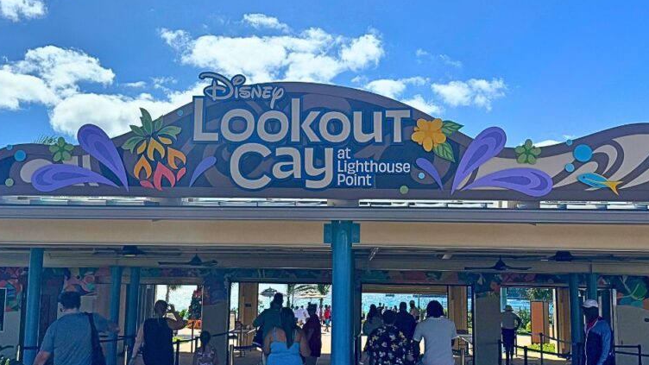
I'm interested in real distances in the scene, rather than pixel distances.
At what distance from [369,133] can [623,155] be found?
3.25m

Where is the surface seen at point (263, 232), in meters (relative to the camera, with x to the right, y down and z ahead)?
(-0.79, 0.65, 10.18)

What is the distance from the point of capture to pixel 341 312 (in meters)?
9.65

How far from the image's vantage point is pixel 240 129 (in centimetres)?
1011

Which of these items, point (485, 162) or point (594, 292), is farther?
point (594, 292)

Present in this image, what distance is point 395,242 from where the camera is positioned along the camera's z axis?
32.8 feet

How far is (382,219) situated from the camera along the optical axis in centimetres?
929

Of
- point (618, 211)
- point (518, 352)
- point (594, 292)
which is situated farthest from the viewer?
point (518, 352)

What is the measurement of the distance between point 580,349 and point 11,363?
10.8m

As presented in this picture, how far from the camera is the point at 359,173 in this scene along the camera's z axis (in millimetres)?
9949

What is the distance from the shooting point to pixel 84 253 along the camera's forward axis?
15833 mm

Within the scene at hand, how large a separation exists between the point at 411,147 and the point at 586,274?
875 centimetres

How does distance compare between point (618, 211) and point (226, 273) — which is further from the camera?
point (226, 273)

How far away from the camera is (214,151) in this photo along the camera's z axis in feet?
33.0

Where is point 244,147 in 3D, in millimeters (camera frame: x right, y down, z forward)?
(-1029, -456, 10032)

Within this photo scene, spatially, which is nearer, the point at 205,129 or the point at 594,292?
the point at 205,129

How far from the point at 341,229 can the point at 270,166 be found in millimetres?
1227

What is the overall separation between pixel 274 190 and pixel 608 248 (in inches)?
172

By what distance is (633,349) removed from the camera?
17924 mm

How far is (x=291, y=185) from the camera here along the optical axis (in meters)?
9.93

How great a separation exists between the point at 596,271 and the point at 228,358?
8.20 m

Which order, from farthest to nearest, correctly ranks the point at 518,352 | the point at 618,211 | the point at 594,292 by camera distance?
the point at 518,352
the point at 594,292
the point at 618,211

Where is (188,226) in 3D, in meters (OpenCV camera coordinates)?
(-1.80, 0.58, 10.34)
